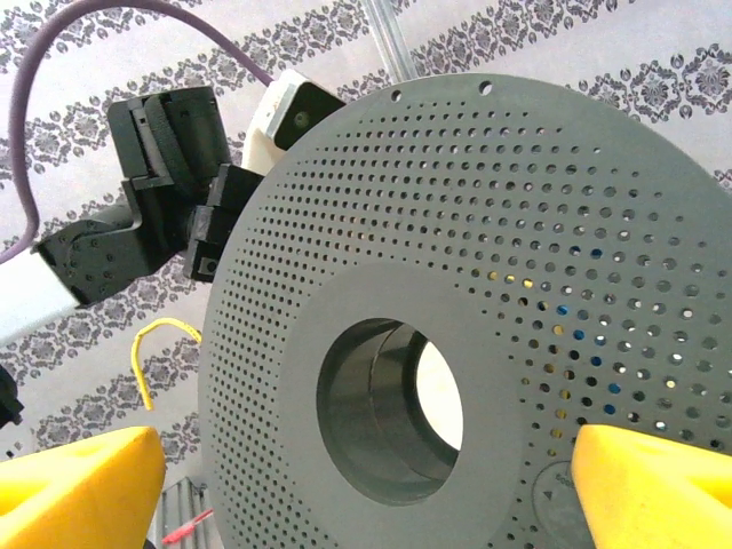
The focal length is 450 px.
Operator: Work out whether pixel (269, 134) or pixel (309, 370) is the more distant one.
Robot: Pixel (269, 134).
Operator: So how far is pixel (239, 148) from pixel (269, 134)?
Robot: 22.2 inches.
Operator: Which is farther out, pixel (660, 201) or pixel (239, 148)?
Robot: Pixel (239, 148).
Operator: Which is closer to the camera if you compare pixel (676, 57) and pixel (329, 355)?
Robot: Pixel (329, 355).
Operator: Is pixel (214, 432) more distant from the camera than 20 inches? True or false?
Robot: False.
Operator: What distance separates pixel (660, 201) from pixel (309, 370)?
Robot: 4.2 inches.
